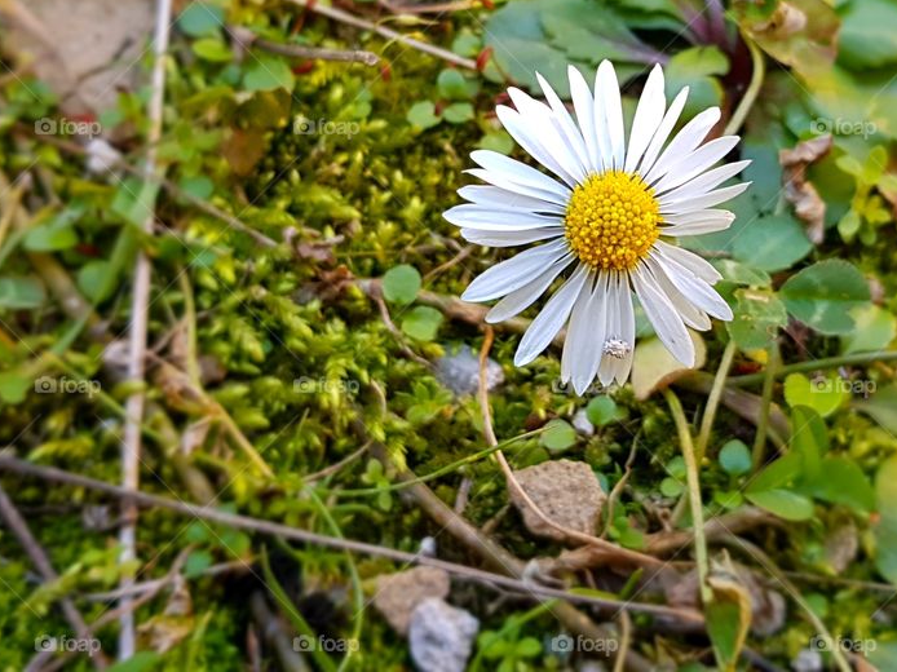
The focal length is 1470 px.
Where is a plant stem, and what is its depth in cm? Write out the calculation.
Pixel: (692, 491)
Edges: (668, 388), (707, 600)
Size in the image = sqrt((707 - 668)^2 + (600 - 388)^2) = 216 px
True size: about 1.6 cm
Depth = focal length * true size / size in the image = 1470 * 1.6 / 216 = 10.9 cm
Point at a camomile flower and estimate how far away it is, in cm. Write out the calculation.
Pixel: (601, 224)
Edges: (583, 392), (609, 63)
Size in the image = sqrt((609 - 583)^2 + (392 - 63)^2) = 330 px
True size: about 2.3 cm
Depth = focal length * true size / size in the image = 1470 * 2.3 / 330 = 10.2 cm
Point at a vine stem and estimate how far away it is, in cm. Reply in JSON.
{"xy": [149, 226], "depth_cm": 13.0}
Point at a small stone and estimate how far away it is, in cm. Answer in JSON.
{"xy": [561, 498], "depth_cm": 10.3}
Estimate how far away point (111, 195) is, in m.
0.13
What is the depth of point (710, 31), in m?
0.12
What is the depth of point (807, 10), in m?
0.12
